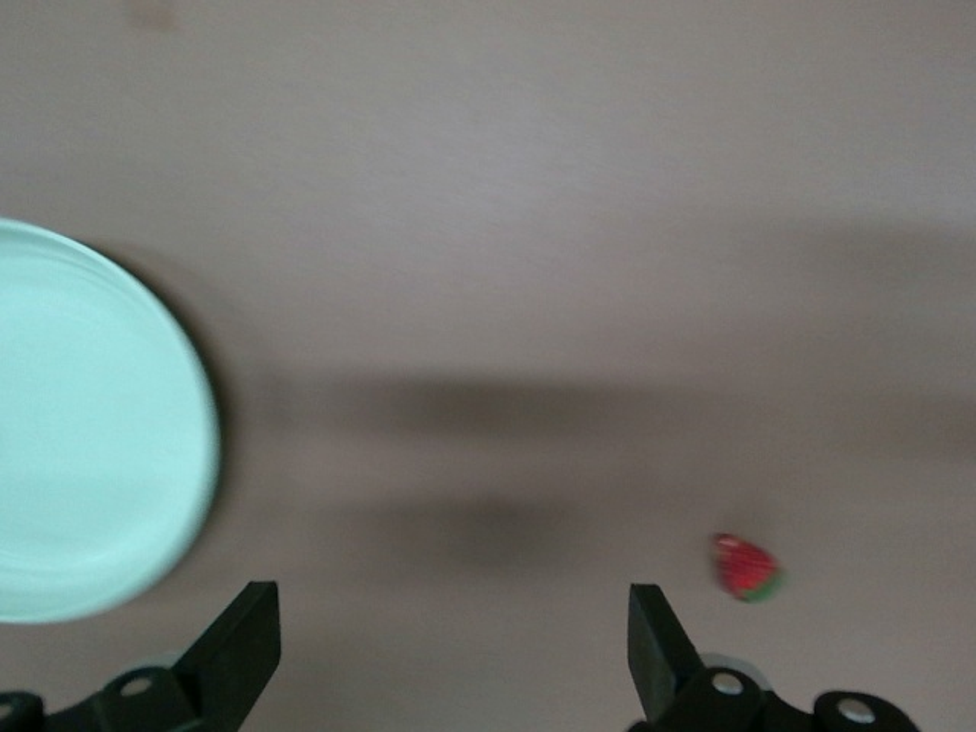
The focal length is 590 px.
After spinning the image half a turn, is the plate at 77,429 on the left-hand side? No.
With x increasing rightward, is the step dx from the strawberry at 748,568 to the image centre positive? No.
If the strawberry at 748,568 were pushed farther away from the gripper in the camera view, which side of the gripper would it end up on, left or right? Right.
